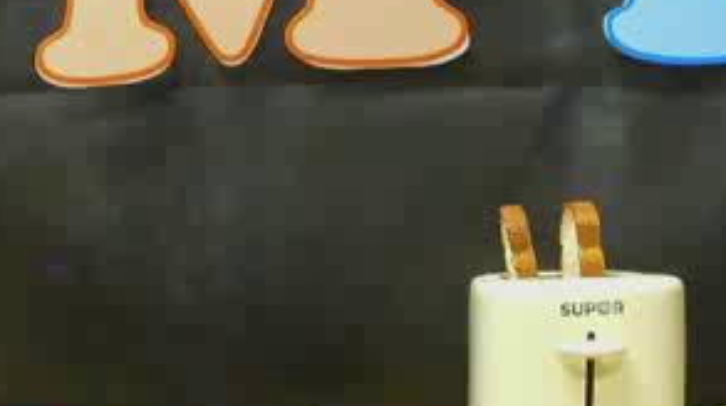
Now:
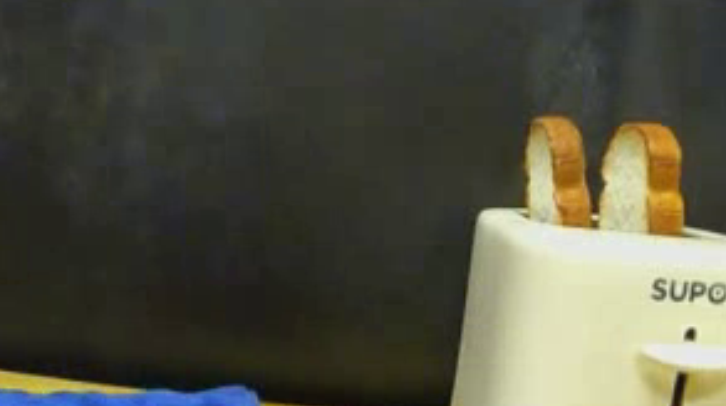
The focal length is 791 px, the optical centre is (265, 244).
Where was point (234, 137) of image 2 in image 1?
[291, 239]
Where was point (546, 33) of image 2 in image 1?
[511, 140]
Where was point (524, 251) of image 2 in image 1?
[489, 299]
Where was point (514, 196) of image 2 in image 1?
[496, 265]
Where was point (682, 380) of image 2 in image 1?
[590, 365]
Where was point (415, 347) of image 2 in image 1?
[440, 390]
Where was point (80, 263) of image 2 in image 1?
[184, 340]
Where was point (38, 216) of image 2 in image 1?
[150, 307]
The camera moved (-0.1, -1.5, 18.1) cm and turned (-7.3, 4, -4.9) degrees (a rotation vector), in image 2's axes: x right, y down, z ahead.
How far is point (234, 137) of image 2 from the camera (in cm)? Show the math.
Same point in image 1: (291, 239)
Lens distortion: too large to triangulate
Depth ≈ 49.5 cm
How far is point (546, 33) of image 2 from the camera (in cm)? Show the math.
Same point in image 1: (511, 140)
Lens distortion: too large to triangulate
Depth ≈ 46.4 cm
